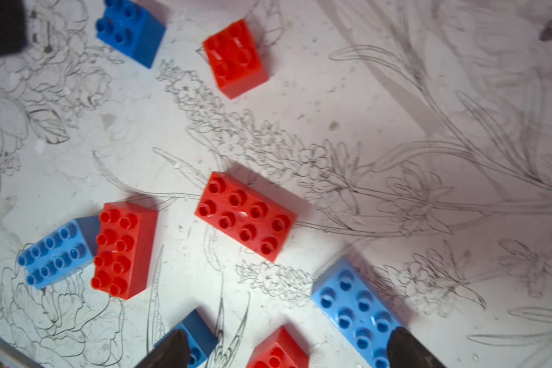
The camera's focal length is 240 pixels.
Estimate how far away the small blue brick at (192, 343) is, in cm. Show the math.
Real size: about 3.2 cm
Edge pixels: (178, 323), (205, 360)
Apparent size = sqrt((205 - 178)^2 + (360 - 323)^2) = 46 px
Distance from the camera = focal length * real size / apparent size = 240 * 3.2 / 46 = 16.7 cm
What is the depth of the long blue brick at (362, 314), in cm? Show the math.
Real size: about 3.2 cm
Edge pixels: (342, 333), (380, 298)
Apparent size = sqrt((380 - 342)^2 + (333 - 298)^2) = 52 px
Distance from the camera = focal length * real size / apparent size = 240 * 3.2 / 52 = 14.8 cm
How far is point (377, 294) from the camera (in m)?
0.159
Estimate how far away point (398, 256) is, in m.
0.165
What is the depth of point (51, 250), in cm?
19.1
